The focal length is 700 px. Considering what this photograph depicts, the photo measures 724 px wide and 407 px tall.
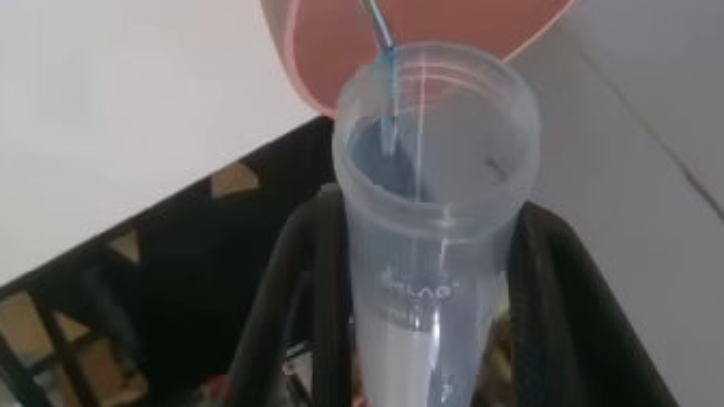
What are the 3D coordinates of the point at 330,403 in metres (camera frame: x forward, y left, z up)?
(0.086, 0.004, -0.025)

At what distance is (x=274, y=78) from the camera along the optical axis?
0.352 m

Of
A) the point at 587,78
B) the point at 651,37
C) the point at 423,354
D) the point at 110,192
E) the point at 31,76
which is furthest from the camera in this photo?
the point at 587,78

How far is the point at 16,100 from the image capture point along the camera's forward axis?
0.268 metres

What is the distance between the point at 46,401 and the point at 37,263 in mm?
545

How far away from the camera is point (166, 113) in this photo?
0.325m

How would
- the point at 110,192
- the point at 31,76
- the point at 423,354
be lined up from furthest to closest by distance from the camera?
1. the point at 110,192
2. the point at 31,76
3. the point at 423,354

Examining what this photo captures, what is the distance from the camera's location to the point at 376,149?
118mm

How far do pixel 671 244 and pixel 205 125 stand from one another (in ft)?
0.983

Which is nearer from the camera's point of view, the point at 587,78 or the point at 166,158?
the point at 166,158

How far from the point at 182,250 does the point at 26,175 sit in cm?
66.6

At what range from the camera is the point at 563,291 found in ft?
0.333

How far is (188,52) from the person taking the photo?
0.989 feet

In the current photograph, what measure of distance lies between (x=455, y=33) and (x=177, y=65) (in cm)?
11.8

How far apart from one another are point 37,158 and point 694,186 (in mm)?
346

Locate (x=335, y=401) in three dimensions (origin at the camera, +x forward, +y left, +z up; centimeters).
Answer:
(8.6, 0.3, -2.5)

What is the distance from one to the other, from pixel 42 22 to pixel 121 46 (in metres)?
0.035

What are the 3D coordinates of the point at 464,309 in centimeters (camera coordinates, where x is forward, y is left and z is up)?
(12.8, -1.9, -1.9)

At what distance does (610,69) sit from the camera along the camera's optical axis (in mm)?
423

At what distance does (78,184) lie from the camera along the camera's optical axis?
1.088 feet

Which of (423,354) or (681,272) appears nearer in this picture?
(423,354)

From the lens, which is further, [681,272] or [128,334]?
[128,334]

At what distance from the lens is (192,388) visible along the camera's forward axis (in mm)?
817
